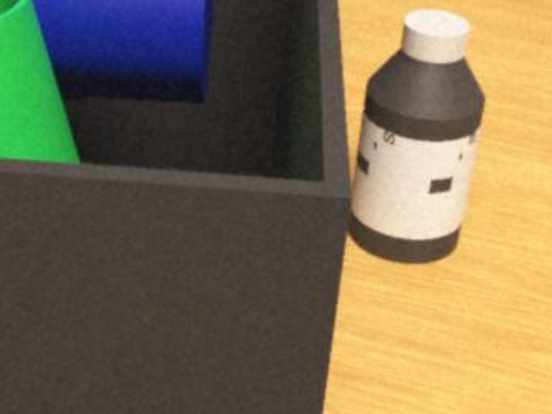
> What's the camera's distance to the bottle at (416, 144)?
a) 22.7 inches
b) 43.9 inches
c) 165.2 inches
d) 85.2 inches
a
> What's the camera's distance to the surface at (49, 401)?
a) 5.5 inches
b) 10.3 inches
b
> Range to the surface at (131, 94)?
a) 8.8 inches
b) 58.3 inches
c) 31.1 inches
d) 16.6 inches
d
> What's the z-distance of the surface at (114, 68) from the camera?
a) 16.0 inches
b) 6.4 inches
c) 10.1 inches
a
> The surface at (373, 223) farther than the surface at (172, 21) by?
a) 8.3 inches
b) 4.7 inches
a
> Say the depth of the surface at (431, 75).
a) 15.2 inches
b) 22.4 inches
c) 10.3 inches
b
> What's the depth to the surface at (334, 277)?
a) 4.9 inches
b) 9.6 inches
b
